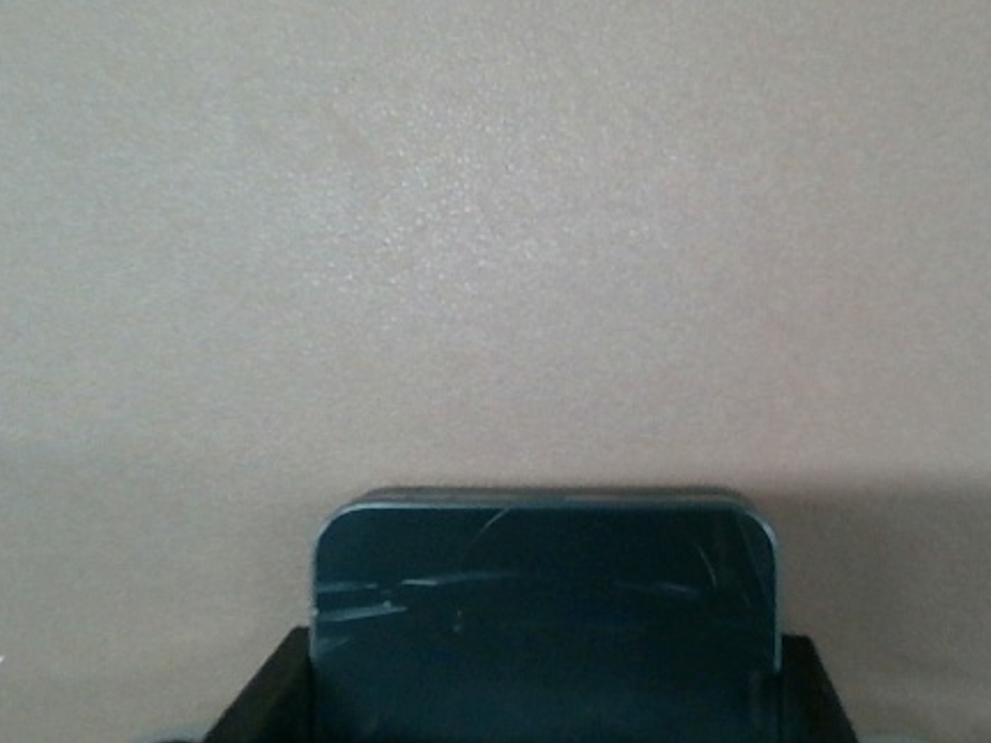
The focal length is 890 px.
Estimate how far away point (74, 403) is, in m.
0.157
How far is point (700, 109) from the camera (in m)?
0.152
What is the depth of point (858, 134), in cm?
15.1
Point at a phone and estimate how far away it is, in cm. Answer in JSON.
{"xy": [548, 663], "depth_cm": 13.4}
